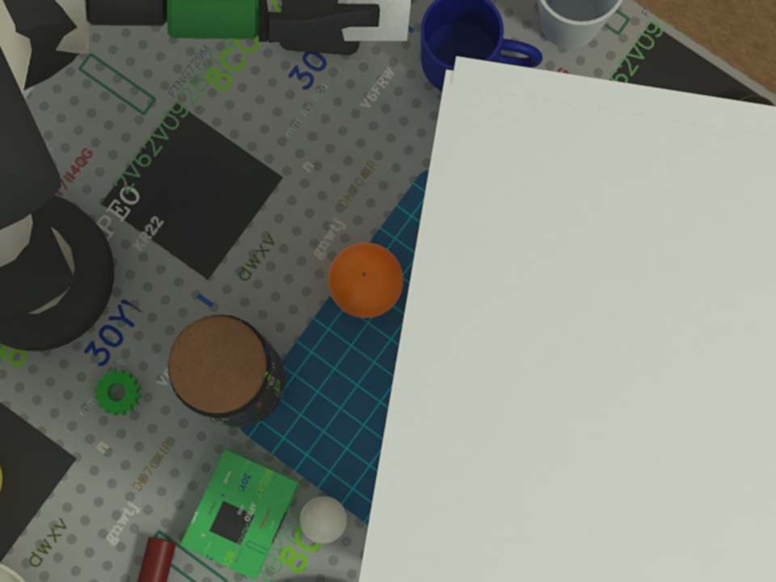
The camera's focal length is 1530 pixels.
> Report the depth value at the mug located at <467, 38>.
Roughly 138 centimeters
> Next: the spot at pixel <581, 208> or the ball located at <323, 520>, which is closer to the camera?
The spot at pixel <581, 208>
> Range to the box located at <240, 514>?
Roughly 130 centimeters
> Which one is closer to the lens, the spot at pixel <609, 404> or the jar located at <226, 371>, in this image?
The spot at pixel <609, 404>
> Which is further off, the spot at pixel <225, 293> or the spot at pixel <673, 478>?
The spot at pixel <225, 293>
